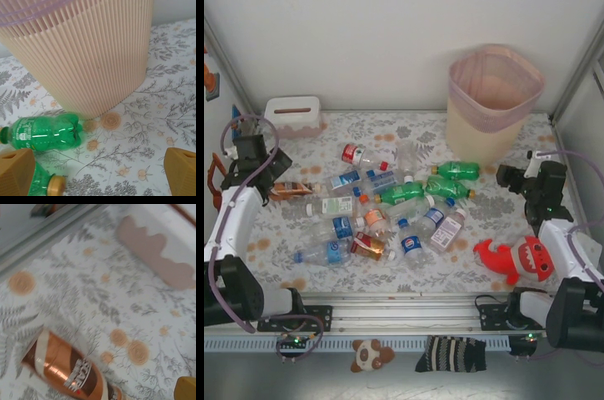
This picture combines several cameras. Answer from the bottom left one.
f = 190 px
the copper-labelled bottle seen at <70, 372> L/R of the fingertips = left
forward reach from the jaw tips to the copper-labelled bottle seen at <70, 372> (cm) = 9.8
